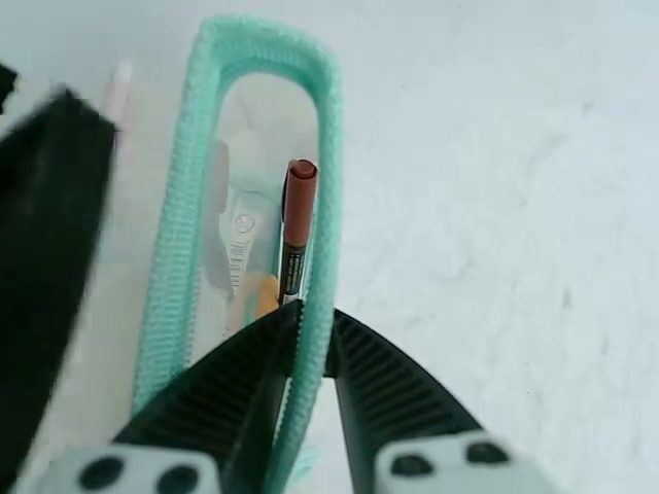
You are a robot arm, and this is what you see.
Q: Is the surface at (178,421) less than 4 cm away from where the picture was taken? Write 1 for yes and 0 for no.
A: 0
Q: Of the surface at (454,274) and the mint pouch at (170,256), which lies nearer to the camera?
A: mint pouch at (170,256)
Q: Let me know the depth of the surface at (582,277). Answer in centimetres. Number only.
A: 29.0
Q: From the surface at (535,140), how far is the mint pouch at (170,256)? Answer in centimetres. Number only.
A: 25.6
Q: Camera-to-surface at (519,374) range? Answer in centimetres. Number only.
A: 28.9
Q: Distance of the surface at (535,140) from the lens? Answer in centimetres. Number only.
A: 29.6
